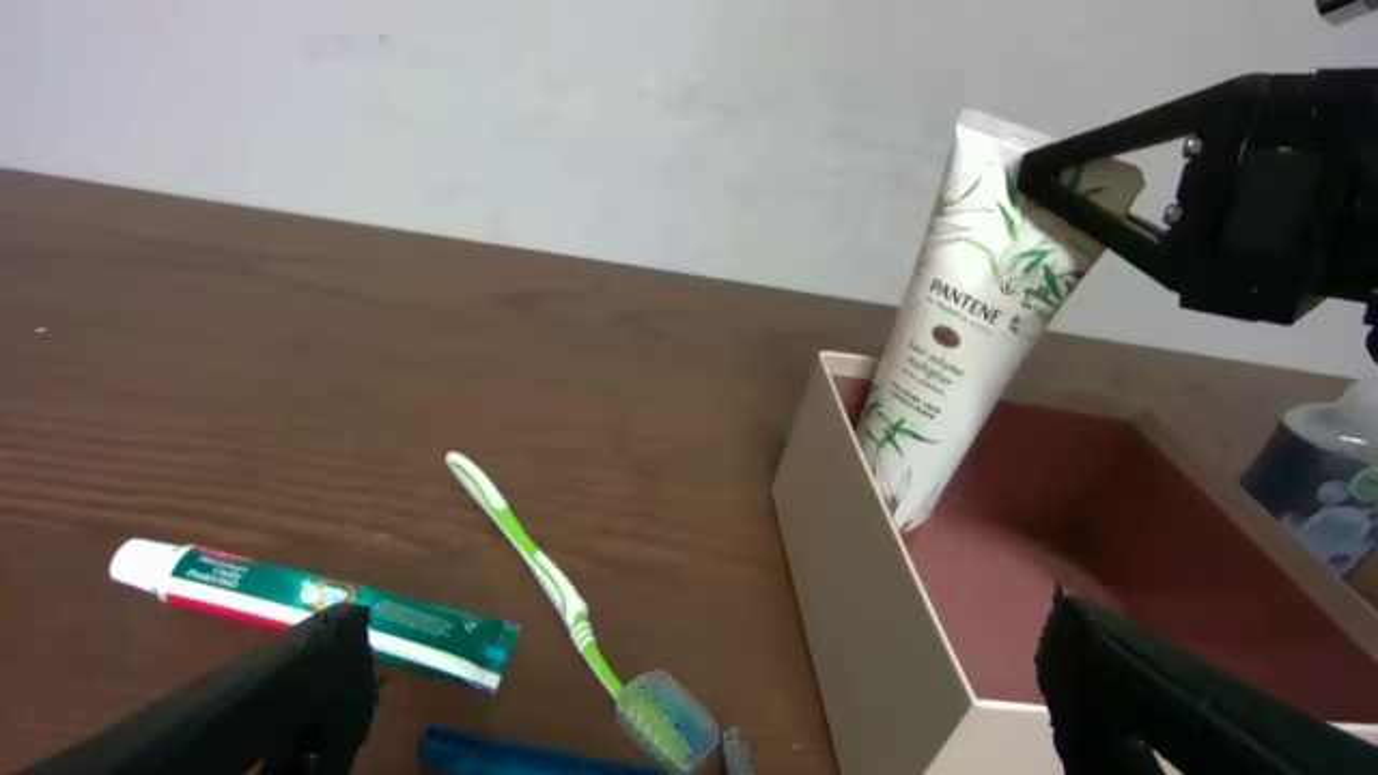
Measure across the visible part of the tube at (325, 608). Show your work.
Actual size ≈ 14.7 cm
Endpoints: (116, 551), (506, 659)
Size in the image = sqrt((506 - 116)^2 + (659 - 551)^2) = 405 px
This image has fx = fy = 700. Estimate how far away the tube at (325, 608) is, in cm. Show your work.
Distance from the camera = focal length * actual size / size in the image = 700 * 14.7 / 405 = 25.4 cm
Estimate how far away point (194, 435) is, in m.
0.34
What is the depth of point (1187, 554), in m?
0.34
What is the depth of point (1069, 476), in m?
0.40
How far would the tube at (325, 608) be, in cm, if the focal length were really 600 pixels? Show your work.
Distance from the camera = focal length * actual size / size in the image = 600 * 14.7 / 405 = 21.8 cm
